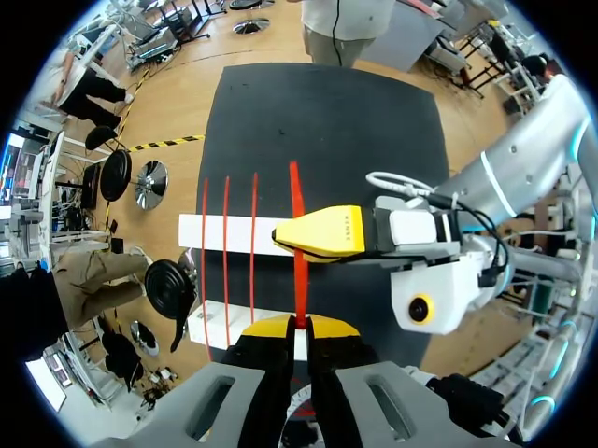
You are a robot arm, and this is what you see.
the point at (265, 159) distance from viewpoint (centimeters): 43
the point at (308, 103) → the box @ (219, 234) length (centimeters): 39
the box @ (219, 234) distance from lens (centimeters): 33
